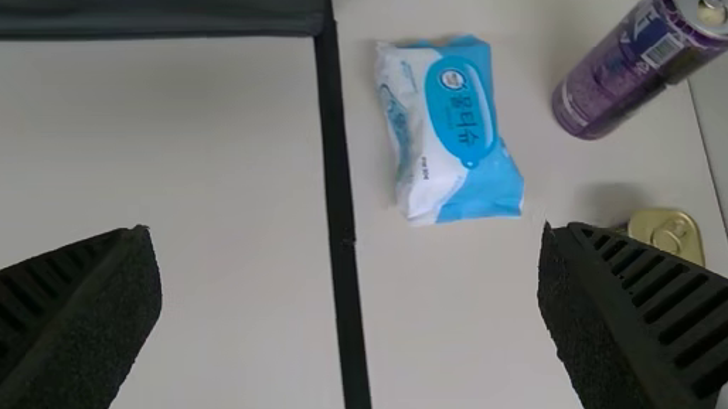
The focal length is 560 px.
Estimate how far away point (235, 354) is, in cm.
36.6
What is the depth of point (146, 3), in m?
0.39
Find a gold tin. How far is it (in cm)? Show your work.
Pixel: (666, 234)
Opposite edges: (631, 214), (701, 242)
Size in the image = sqrt((701 - 631)^2 + (242 - 214)^2) = 75 px
Actual size: about 5.4 cm
Depth = focal length * actual size / size in the image = 560 * 5.4 / 75 = 40.3 cm
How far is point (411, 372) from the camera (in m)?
0.38
